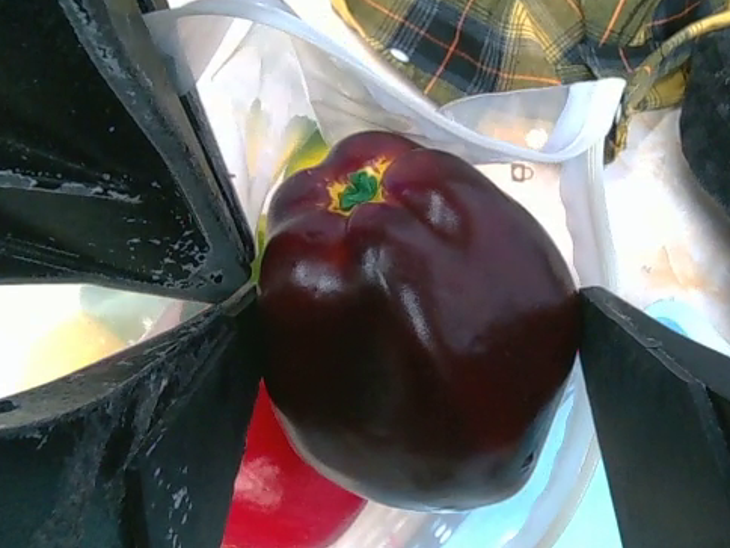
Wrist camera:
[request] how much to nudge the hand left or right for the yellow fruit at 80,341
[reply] left 17.9 cm
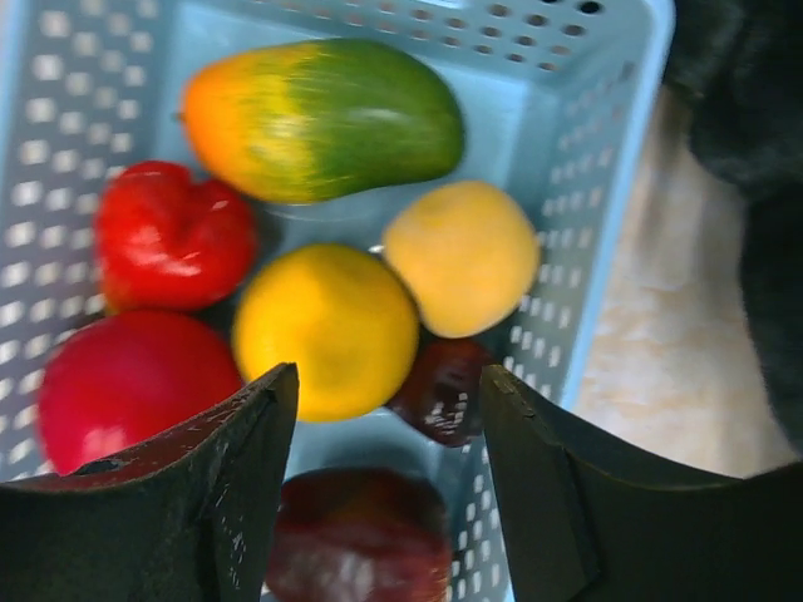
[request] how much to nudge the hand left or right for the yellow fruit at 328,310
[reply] left 2.4 cm
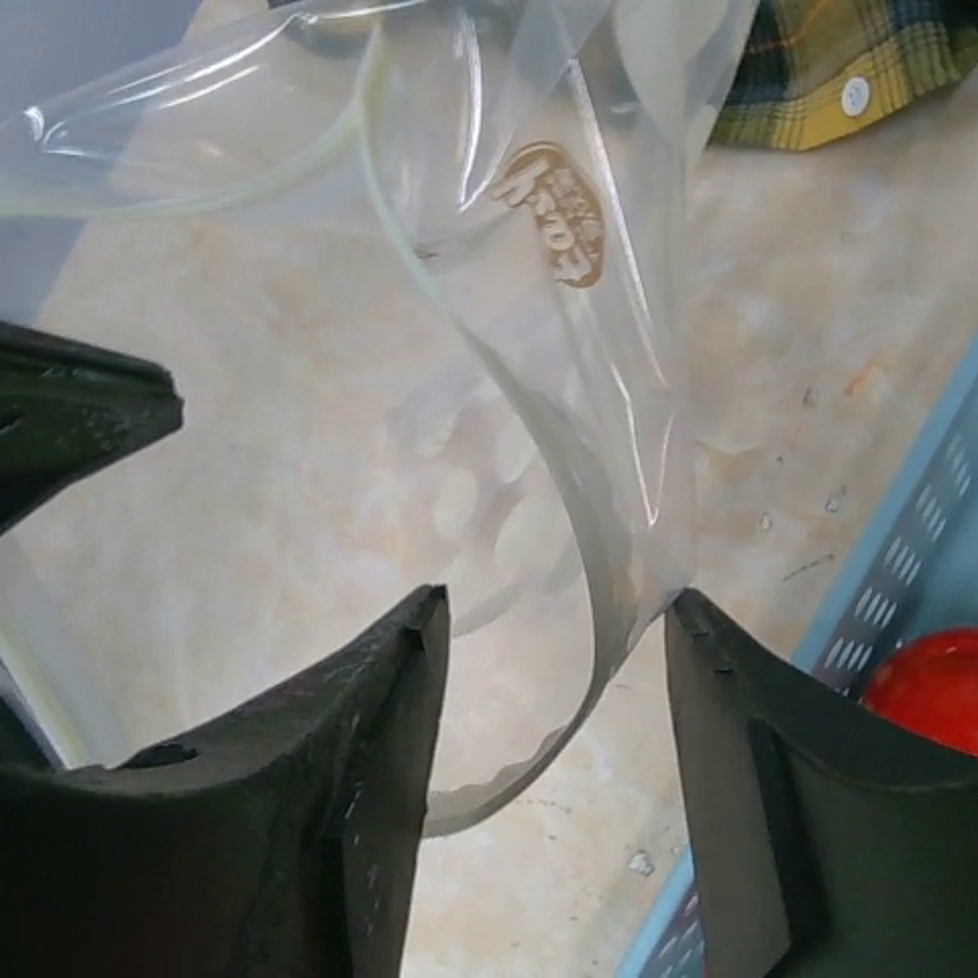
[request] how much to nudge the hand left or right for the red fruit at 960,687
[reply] right 9.9 cm
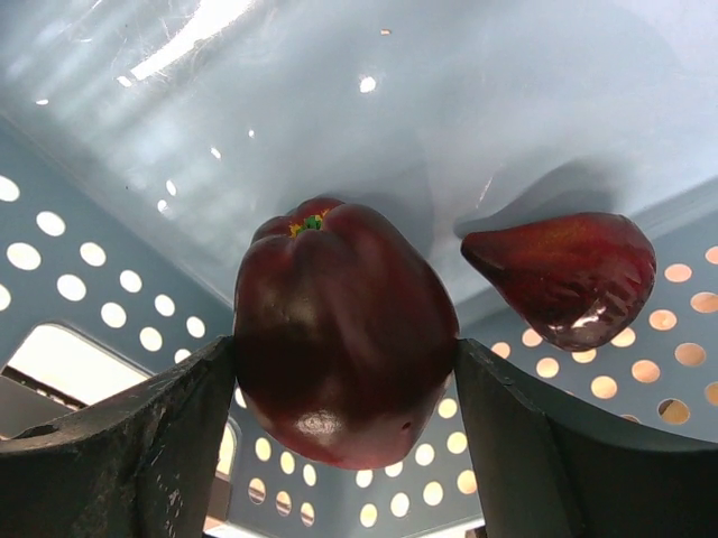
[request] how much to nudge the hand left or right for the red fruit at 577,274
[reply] right 7.5 cm
